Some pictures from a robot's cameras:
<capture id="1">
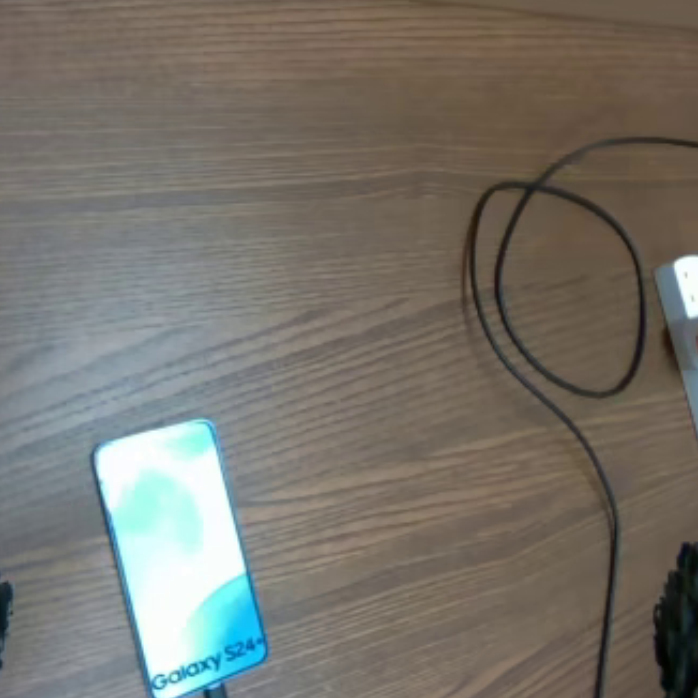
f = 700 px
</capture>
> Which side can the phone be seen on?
left
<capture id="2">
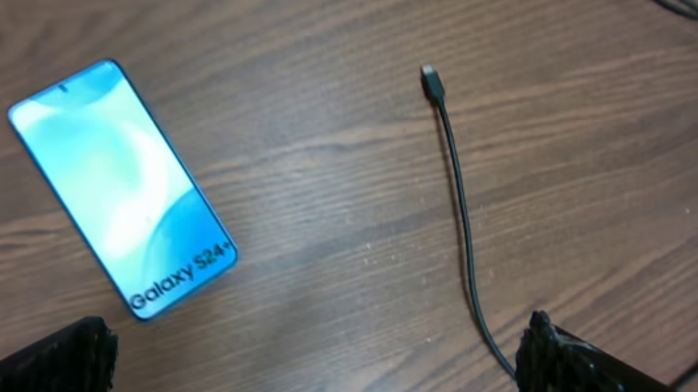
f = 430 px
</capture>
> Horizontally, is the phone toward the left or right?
left
